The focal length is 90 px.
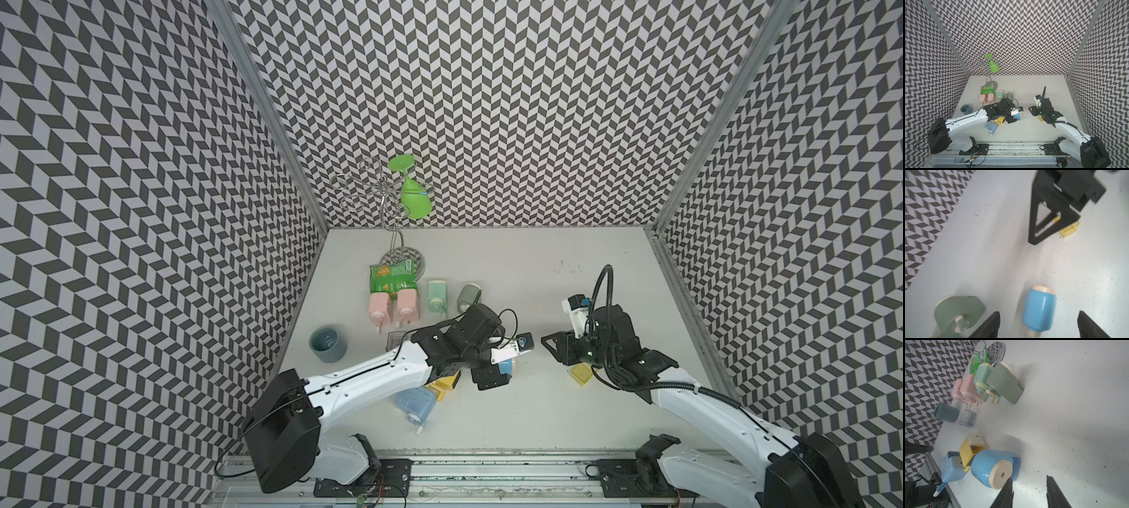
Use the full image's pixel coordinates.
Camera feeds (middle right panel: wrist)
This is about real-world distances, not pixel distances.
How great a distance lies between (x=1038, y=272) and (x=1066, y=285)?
79 mm

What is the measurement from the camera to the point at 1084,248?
227 mm

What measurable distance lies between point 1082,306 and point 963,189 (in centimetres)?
70.9

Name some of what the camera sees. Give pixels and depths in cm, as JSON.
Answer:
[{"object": "blue sharpener", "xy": [1039, 305], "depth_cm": 14.6}]

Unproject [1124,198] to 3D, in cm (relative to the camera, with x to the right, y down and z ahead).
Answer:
(30.8, -15.3, 23.0)

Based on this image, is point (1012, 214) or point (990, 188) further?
point (990, 188)

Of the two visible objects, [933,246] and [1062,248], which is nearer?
[1062,248]

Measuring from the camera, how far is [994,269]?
31.3cm

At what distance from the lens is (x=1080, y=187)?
0.087m

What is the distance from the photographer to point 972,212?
475 millimetres

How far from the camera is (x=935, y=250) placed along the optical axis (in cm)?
47.0

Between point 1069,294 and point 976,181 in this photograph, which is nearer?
point 1069,294

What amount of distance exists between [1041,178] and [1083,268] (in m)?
0.209

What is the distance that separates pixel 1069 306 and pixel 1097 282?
0.086m

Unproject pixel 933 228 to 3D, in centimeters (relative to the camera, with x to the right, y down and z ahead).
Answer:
(-35.8, -10.3, 50.2)

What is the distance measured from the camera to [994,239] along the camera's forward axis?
1.177 feet

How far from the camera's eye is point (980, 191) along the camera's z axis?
51.1 cm

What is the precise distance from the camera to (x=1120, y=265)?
0.593ft
